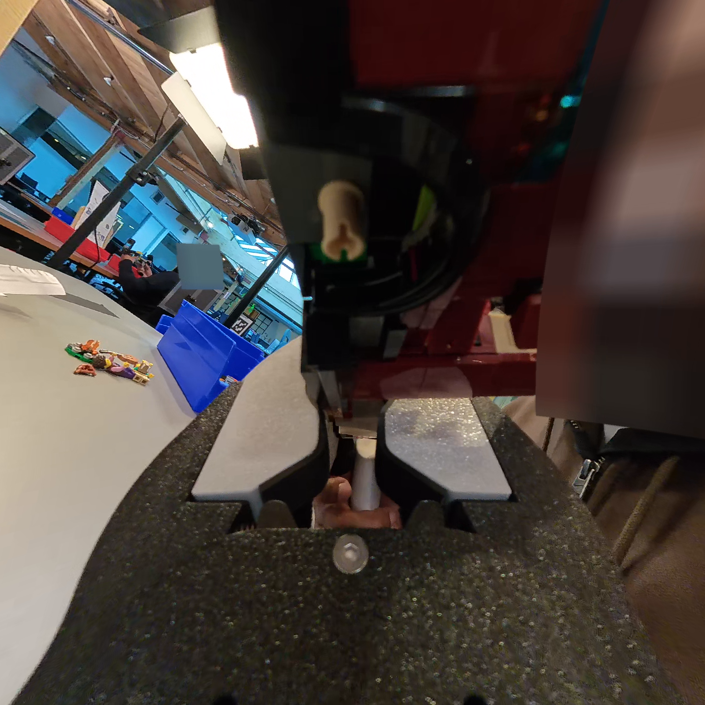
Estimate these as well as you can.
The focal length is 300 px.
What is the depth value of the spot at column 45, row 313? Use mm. 367 millimetres
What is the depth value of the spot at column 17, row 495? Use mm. 139 millimetres
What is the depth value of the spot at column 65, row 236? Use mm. 1986 millimetres
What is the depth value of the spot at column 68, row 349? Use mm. 307 millimetres
